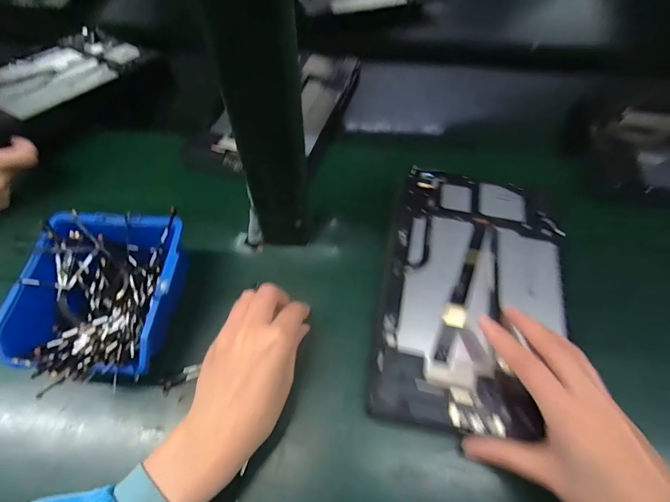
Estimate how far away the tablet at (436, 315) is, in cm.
32.0
